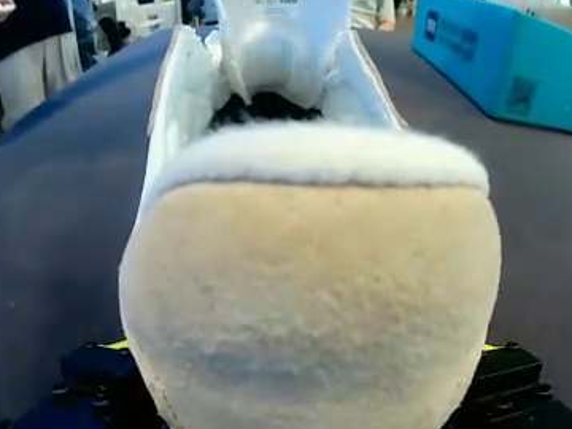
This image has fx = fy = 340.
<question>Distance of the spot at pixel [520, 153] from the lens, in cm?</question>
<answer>28.0 cm.</answer>
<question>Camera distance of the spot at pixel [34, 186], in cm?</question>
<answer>23.5 cm.</answer>
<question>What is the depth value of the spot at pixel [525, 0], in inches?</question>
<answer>152.5 in.</answer>
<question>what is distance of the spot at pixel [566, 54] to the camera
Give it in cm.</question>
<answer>26.7 cm.</answer>
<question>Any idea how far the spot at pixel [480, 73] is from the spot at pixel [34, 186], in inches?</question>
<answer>20.2 in.</answer>
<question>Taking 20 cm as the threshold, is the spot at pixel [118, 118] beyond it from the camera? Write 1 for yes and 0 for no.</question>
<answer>1</answer>
